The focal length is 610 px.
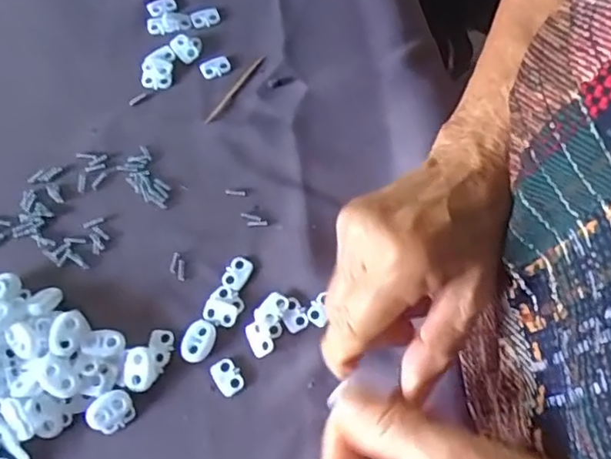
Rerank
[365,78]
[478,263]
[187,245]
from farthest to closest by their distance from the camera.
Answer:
[365,78]
[187,245]
[478,263]

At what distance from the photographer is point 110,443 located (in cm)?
31.9

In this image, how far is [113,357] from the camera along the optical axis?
12.89 inches

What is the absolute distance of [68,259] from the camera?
35.4cm

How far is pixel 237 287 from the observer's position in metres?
0.347

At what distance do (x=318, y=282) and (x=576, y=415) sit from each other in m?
0.158

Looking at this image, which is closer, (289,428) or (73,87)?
(289,428)

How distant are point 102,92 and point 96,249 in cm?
10.6

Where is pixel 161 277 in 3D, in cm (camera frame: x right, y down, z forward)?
(-8.1, 2.7, 35.2)

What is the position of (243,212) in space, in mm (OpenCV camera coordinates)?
(-36, -10, 365)

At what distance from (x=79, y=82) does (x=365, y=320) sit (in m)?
0.258

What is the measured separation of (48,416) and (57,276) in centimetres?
7.6

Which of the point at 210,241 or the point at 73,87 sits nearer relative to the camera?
the point at 210,241

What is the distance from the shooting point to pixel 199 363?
0.333 metres

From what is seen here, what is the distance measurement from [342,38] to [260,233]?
0.494ft

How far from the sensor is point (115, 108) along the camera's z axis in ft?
1.276

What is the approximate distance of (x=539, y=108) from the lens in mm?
234

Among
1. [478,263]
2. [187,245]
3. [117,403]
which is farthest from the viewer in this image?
[187,245]

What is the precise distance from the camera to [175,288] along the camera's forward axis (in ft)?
1.147

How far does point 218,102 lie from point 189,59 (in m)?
0.038

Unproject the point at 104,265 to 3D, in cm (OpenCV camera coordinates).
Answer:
(-11.4, 2.0, 35.4)

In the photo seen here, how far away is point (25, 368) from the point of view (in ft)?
1.060

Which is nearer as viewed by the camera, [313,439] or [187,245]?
[313,439]
